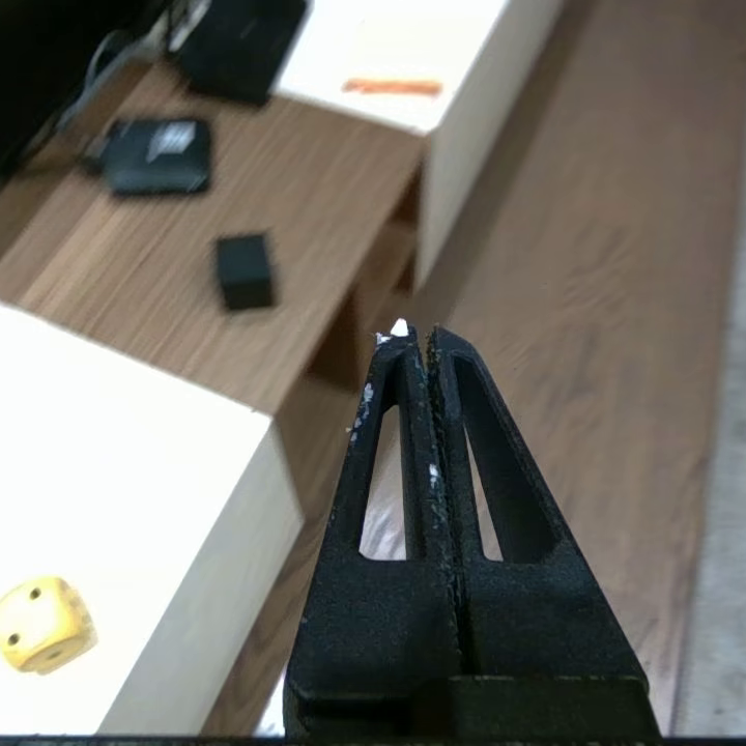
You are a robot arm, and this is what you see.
Trimming a strip off just one side edge, which side, right or left, would you crop to cut out the yellow die at [44, 626] but keep the small black cube at [244, 273]?
Left
After releasing the small black cube at [244, 273], which way in the camera image should the wrist move to get to the yellow die at [44, 626], left or right?
Left
If the photo is rotated 90 degrees clockwise, which ends up farther left: the small black cube at [244, 273] or the yellow die at [44, 626]?
The yellow die
